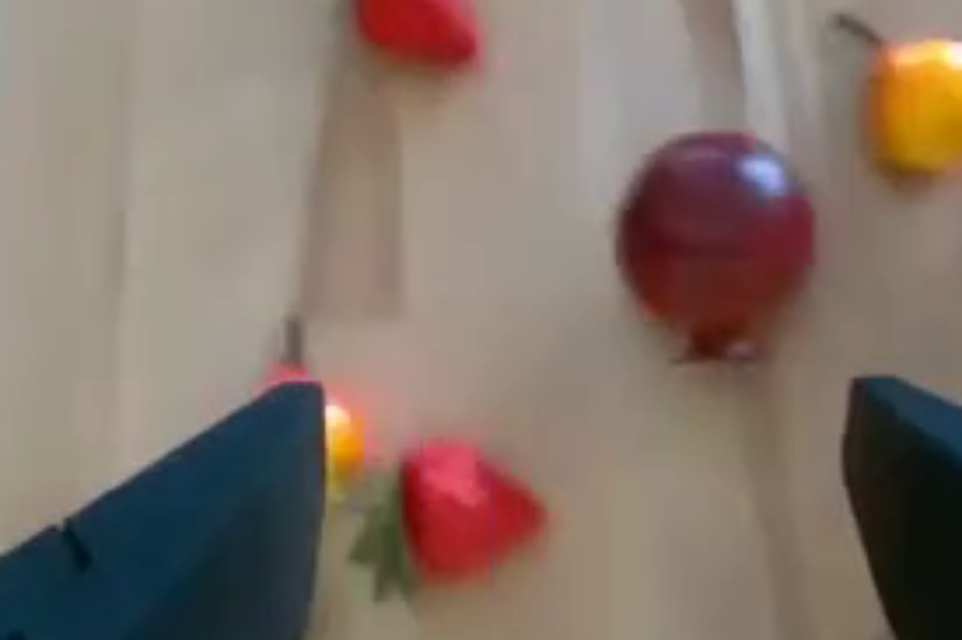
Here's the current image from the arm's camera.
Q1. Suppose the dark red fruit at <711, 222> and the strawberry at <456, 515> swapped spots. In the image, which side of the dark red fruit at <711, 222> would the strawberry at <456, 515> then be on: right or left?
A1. right

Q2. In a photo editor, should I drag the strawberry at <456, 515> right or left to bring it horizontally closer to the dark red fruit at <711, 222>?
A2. right

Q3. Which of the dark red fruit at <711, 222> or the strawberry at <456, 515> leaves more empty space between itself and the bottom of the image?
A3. the dark red fruit

